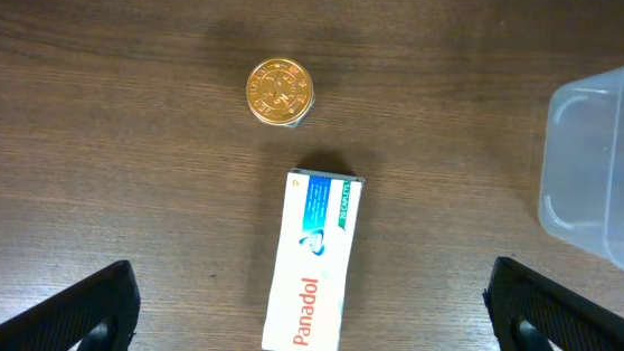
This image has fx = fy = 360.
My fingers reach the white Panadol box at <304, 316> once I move 7 millimeters to the left, 125 millimeters down and 90 millimeters forward.
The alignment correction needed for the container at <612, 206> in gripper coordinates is 163 millimeters to the right and 42 millimeters down.
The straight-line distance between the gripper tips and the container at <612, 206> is 193 millimeters.
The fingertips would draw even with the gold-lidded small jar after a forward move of 137 millimeters.
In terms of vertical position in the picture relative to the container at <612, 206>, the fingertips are further down.
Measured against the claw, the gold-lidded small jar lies left.
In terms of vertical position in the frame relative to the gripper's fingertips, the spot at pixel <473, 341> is further down.
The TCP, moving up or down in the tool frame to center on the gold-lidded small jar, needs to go 12 millimeters up.
